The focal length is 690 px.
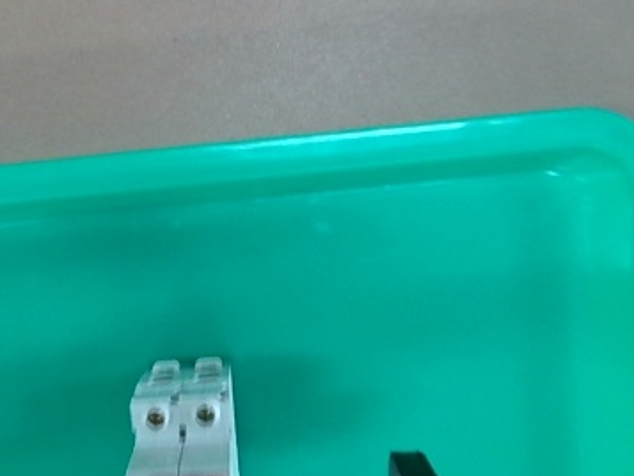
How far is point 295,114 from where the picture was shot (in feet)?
0.886

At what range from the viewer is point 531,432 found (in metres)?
0.300

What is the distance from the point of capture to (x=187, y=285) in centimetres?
27.5

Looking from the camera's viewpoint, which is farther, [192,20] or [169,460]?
[192,20]

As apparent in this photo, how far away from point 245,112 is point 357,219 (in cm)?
6.1

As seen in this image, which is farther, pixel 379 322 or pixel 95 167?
pixel 379 322

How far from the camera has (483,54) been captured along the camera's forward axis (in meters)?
0.275

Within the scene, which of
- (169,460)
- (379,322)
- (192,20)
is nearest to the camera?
(169,460)

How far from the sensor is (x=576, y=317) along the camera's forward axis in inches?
11.50

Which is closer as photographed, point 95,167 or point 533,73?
point 95,167

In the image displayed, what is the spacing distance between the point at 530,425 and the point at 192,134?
0.184 m

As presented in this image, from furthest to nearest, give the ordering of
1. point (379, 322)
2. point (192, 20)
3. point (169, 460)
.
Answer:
point (379, 322) → point (192, 20) → point (169, 460)

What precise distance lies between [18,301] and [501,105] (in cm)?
20.8

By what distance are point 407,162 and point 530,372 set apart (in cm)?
10.5

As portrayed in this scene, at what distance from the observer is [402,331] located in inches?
11.32

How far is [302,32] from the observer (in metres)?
0.266

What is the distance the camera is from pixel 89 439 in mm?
280

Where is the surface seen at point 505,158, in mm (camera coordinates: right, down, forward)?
(69, -30, 265)

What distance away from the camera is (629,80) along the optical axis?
0.283 meters

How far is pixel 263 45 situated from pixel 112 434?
171 mm

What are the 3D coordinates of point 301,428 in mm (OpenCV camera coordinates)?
(-7, 79, 289)

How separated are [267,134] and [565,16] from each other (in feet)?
0.407

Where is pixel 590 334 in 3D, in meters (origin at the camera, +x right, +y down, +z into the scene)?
(0.108, 0.038, 0.290)
